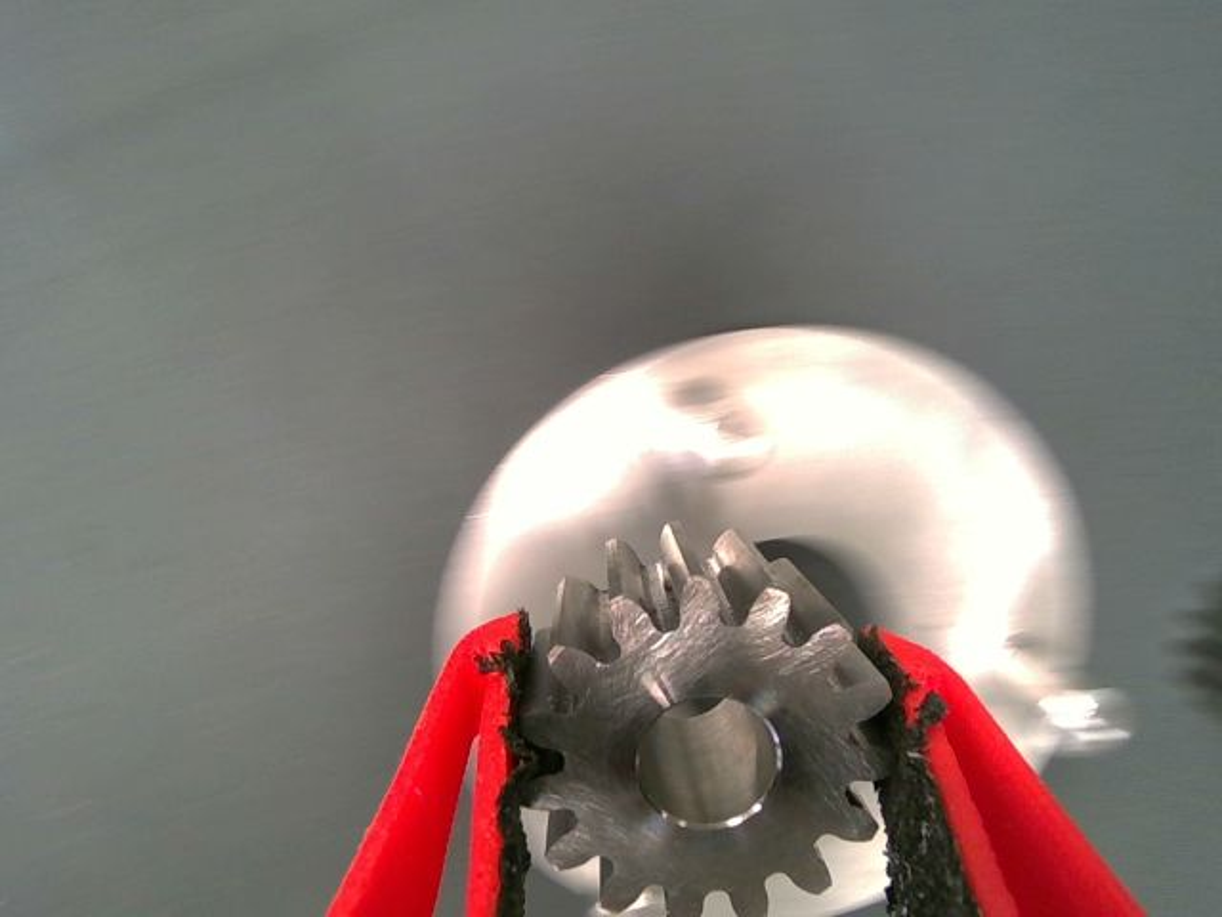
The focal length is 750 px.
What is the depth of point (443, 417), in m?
0.147
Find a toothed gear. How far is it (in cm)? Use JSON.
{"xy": [690, 635], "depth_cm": 7.9}
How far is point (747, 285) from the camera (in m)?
0.148
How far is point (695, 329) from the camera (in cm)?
14.9
